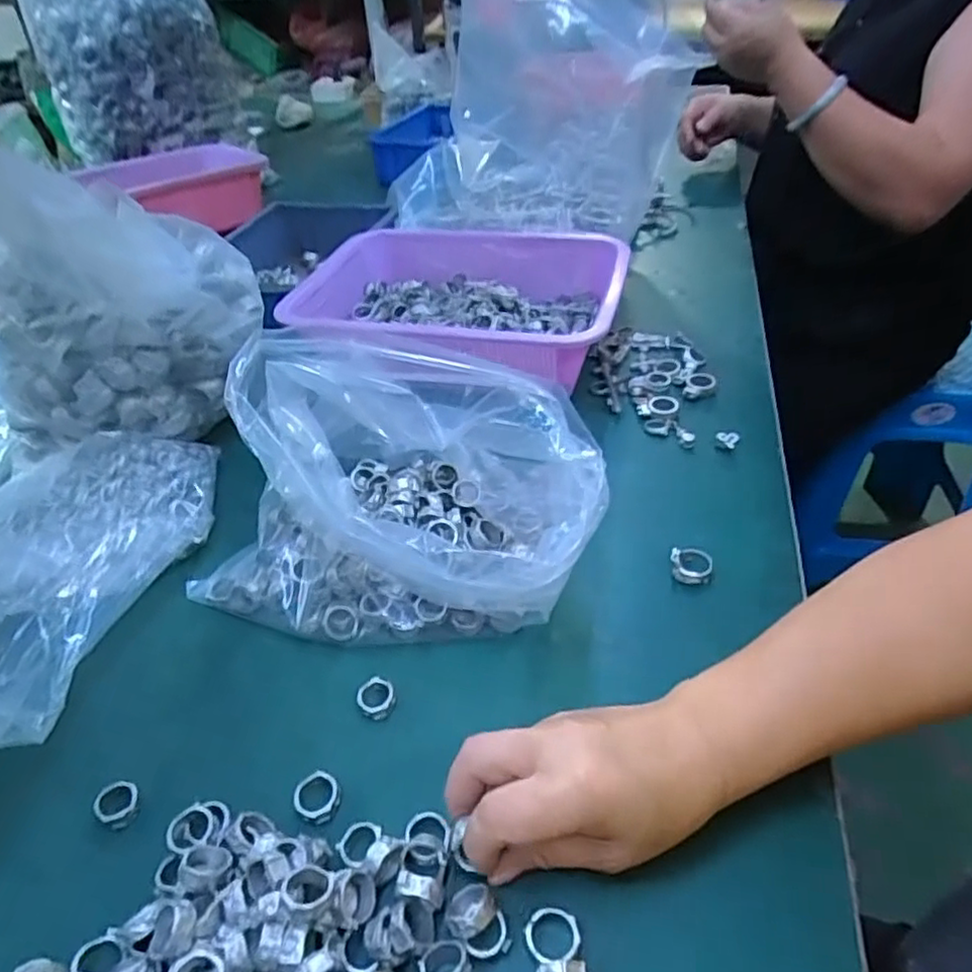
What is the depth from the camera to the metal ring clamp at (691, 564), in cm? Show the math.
Edges: (670, 567), (713, 567)
Actual size parallel to the image plane ≈ 2.8 cm
Apparent size = 713 − 670 = 43 px
Focal length ≈ 670 px
Depth = focal length × actual size ÷ apparent size = 670 × 2.8 ÷ 43 = 43.6 cm
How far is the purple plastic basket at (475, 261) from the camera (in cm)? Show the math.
Edges: (323, 261), (610, 328)
Actual size parallel to the image plane ≈ 29.5 cm
Apparent size = √((610 − 323)² + (328 − 261)²) = 295 px
Depth = focal length × actual size ÷ apparent size = 670 × 29.5 ÷ 295 = 67.0 cm
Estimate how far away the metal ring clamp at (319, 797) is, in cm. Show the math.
Edges: (316, 770), (316, 825)
Actual size parallel to the image plane ≈ 2.8 cm
Apparent size = 825 − 770 = 55 px
Depth = focal length × actual size ÷ apparent size = 670 × 2.8 ÷ 55 = 34.1 cm
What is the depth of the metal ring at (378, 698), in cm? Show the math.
Edges: (375, 676), (375, 721)
Actual size parallel to the image plane ≈ 2.6 cm
Apparent size = 721 − 676 = 45 px
Depth = focal length × actual size ÷ apparent size = 670 × 2.6 ÷ 45 = 38.7 cm
